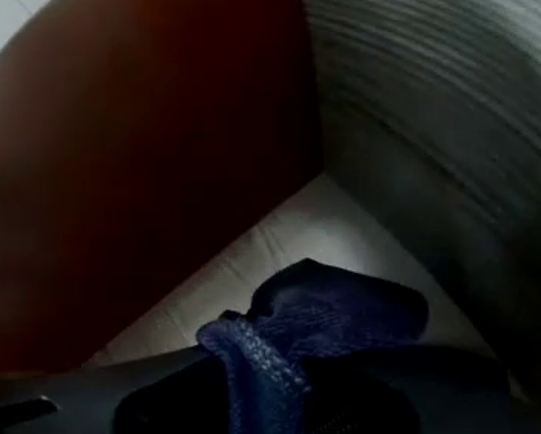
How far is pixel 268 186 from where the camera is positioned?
0.12 m

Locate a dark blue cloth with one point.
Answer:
(301, 344)

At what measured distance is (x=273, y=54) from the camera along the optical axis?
69 mm

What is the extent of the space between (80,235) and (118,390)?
0.173 feet

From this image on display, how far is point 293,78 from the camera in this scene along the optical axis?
8.2cm

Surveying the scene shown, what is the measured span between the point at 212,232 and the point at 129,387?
0.267 feet

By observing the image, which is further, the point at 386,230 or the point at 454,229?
the point at 386,230

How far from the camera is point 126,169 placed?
0.07 m

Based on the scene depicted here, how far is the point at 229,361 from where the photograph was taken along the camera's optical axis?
0.258 ft

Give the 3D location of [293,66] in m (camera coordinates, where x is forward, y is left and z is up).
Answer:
(0.077, -0.008, 0.056)

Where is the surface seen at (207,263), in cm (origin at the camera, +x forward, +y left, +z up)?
(14.0, 3.9, -2.8)

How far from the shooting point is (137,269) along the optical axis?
10.2 centimetres

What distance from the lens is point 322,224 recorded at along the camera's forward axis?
0.13 meters

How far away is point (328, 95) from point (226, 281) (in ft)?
0.36

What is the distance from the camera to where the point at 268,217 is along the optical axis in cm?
14.0

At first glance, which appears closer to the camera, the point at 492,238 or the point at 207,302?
the point at 492,238

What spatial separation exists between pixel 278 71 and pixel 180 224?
0.07m

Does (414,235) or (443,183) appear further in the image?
(414,235)
